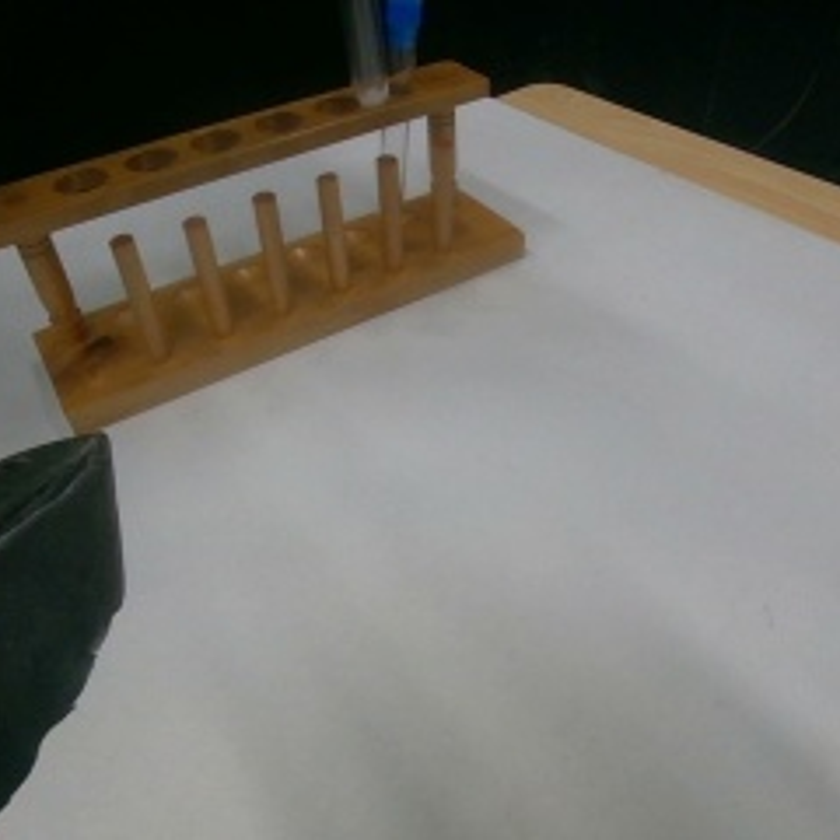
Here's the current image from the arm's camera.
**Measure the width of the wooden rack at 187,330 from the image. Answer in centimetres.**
10.4 centimetres, roughly.

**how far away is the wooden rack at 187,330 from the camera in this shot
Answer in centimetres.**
35.2 centimetres from the camera.

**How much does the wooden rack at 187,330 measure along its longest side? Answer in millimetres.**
Probably 199 millimetres.

